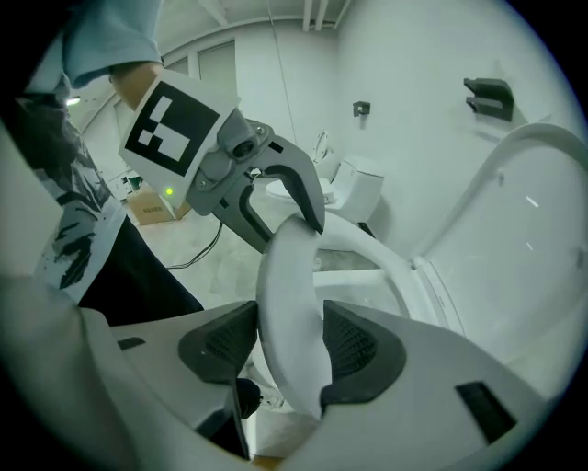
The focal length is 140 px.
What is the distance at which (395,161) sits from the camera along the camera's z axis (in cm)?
72.3

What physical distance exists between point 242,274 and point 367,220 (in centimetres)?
88.4

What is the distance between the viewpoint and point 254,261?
3.151 feet

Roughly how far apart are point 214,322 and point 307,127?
94.21 inches

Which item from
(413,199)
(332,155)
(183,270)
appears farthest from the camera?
(332,155)

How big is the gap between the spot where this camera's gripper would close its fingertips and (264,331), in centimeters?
3.1

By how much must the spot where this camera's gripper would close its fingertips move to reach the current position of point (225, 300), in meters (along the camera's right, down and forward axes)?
(-0.392, 0.344, 0.645)

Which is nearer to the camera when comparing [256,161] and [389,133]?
[256,161]

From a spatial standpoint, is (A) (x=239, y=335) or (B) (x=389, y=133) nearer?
(A) (x=239, y=335)

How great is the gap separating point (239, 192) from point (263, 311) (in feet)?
0.354

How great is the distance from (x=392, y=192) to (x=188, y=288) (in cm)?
152.4

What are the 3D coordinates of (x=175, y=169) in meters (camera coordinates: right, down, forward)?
(-0.082, -0.046, 0.076)

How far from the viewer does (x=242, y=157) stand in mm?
105

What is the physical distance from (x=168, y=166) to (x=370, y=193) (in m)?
0.841

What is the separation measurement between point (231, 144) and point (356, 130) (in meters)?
1.642

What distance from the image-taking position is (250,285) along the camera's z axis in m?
0.827

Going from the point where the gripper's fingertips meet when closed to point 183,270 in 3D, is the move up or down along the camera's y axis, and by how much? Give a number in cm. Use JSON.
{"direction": "down", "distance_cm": 22.2}

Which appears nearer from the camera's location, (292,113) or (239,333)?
(239,333)

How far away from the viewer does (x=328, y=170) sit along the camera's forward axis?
5.030ft

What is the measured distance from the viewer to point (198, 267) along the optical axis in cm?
91.5

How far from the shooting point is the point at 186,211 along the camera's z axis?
1406mm

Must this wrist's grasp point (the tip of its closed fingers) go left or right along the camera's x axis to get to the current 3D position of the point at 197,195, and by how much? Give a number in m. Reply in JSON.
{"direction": "left", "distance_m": 0.081}

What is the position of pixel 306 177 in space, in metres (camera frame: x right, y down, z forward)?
(0.015, -0.060, 0.140)

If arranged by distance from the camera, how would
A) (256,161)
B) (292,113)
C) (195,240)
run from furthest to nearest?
(292,113), (195,240), (256,161)

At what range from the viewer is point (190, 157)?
0.252 ft

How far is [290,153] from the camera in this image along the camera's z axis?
0.419 ft

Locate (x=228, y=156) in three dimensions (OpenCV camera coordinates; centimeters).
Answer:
(-5.1, -6.3, 9.9)
